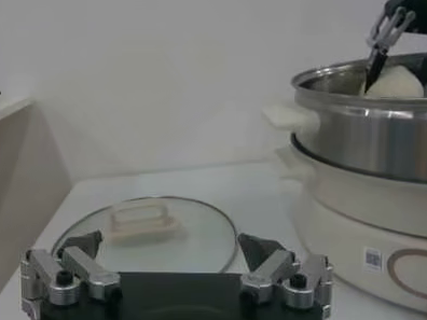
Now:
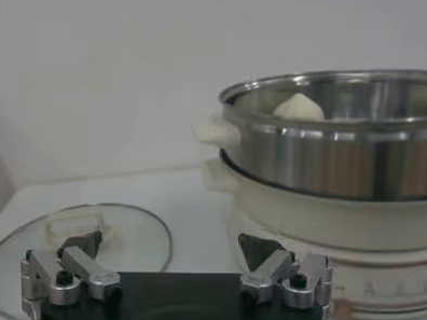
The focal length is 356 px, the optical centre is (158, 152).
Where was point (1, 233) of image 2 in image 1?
[64, 223]
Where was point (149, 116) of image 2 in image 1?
[205, 109]
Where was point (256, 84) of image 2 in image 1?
[330, 70]
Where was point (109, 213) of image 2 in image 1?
[171, 205]
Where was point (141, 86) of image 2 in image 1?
[198, 78]
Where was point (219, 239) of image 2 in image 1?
[285, 232]
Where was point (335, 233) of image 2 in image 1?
out of view
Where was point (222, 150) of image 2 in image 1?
[294, 136]
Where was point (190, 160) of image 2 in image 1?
[247, 153]
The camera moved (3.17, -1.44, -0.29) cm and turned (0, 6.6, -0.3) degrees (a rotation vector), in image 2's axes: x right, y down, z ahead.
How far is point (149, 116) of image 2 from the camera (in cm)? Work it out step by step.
Match in image 1: (205, 109)
Lens distortion: small
Corrected for the turn = (205, 109) rotated by (0, -6.6, 0.3) degrees = (164, 110)
Parallax in x = 164 - 149 = 15 px
Pixels from centre = 164 - 158 = 6 px
Depth = (focal length * move right - pixels from centre * move ahead) / parallax = (356 * 3.17 - 6 * (-0.29)) / 15 = (1128.52 - (-1.74)) / 15 = 1130.26 / 15 = 75.4 cm
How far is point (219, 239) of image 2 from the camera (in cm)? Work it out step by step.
Match in image 1: (285, 232)
Lens distortion: small
Corrected for the turn = (285, 232) rotated by (0, -6.6, 0.3) degrees = (240, 230)
Parallax in x = 240 - 219 = 21 px
Pixels from centre = 240 - 158 = 82 px
Depth = (focal length * move right - pixels from centre * move ahead) / parallax = (356 * 3.17 - 82 * (-0.29)) / 21 = (1128.52 - (-23.78)) / 21 = 1152.3 / 21 = 54.9 cm
